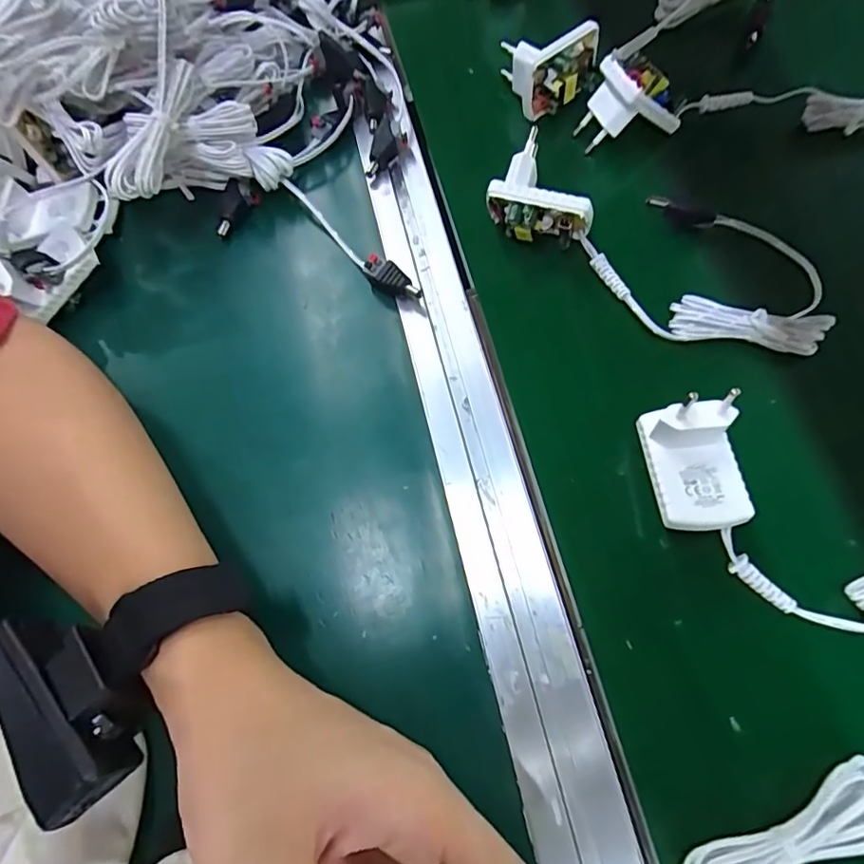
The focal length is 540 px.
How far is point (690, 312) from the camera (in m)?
0.278
